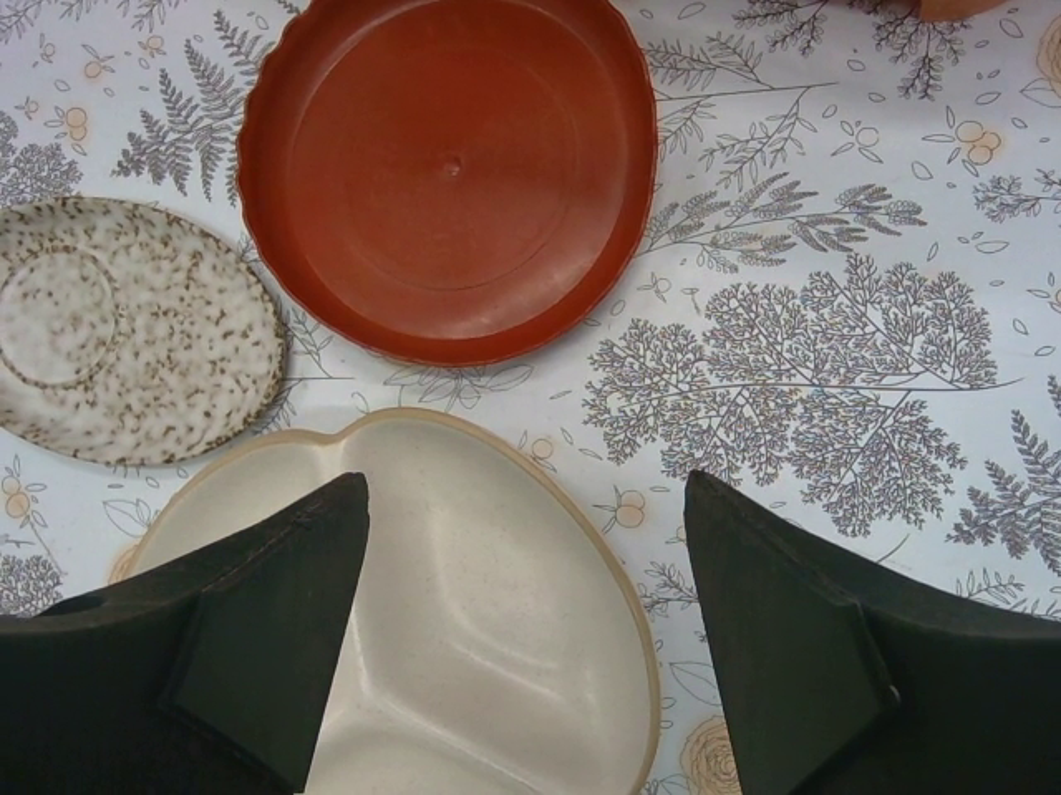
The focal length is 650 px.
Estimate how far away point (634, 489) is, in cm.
26.0
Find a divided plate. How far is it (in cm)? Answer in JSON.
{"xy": [494, 674], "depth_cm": 24.5}
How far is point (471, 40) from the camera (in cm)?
27.4
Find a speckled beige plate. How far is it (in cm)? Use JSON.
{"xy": [141, 335], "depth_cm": 28.9}
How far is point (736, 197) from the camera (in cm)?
25.8
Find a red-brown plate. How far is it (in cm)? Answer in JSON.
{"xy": [448, 156], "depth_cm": 27.5}
